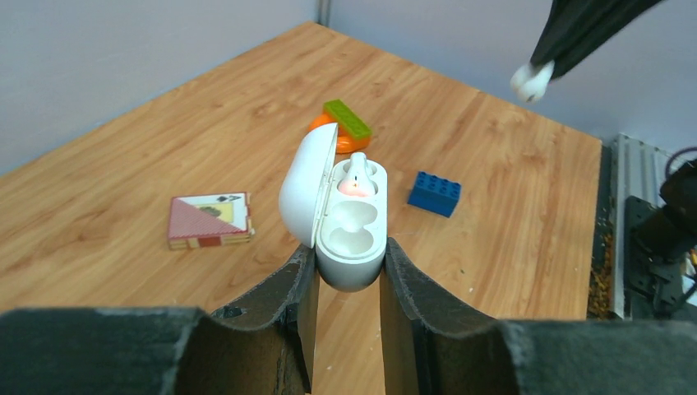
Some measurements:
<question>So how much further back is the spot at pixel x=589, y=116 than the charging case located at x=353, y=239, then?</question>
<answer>Just about 24.4 inches.</answer>
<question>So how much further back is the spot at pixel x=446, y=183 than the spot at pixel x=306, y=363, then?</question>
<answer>Just about 15.5 inches.</answer>
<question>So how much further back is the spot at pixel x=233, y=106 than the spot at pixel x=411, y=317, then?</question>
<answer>Just about 20.7 inches.</answer>
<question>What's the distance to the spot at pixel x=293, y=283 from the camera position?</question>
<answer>3.7 inches, roughly.</answer>
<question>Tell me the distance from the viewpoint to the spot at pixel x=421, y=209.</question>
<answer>About 20.1 inches from the camera.</answer>
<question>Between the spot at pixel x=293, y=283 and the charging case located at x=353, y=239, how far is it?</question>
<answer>approx 1.2 inches</answer>
